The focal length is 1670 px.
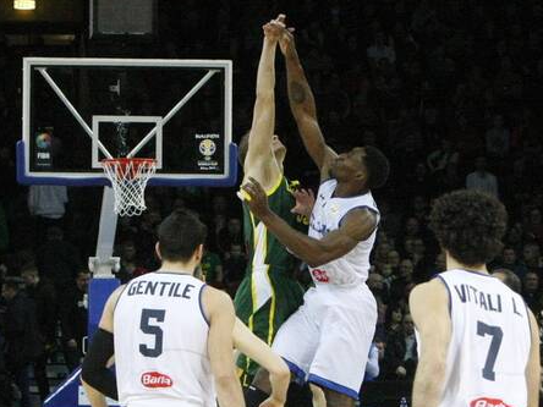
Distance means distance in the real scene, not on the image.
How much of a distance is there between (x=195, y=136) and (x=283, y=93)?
1021 cm

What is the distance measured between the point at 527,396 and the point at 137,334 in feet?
6.03

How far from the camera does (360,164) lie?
355 inches

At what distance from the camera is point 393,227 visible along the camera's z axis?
72.3 feet

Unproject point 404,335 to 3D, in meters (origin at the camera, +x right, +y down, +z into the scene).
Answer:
(1.49, 1.48, 18.74)

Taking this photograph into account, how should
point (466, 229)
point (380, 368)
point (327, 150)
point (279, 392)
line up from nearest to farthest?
point (466, 229) < point (279, 392) < point (327, 150) < point (380, 368)

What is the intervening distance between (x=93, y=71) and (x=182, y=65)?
0.96 metres

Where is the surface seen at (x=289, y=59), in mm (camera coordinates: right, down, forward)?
(94, -763, 8892)

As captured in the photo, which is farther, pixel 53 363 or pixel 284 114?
pixel 284 114

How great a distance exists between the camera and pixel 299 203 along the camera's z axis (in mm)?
9298

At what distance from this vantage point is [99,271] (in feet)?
51.6

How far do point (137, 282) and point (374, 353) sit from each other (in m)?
10.7

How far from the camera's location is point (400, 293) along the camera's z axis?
19.8m

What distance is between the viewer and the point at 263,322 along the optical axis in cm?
929

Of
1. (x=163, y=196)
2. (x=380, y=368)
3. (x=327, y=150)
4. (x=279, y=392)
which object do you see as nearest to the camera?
(x=279, y=392)

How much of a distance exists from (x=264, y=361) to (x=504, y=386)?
1423mm

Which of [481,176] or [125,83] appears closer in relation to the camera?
[125,83]

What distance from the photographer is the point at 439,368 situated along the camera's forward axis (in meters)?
5.72

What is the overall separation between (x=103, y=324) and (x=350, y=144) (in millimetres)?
16663

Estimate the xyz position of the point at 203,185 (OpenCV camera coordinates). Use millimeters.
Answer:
(-631, -170, 15557)

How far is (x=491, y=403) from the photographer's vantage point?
5.81 m

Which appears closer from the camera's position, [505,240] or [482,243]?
[482,243]

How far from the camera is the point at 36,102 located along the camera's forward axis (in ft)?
52.1
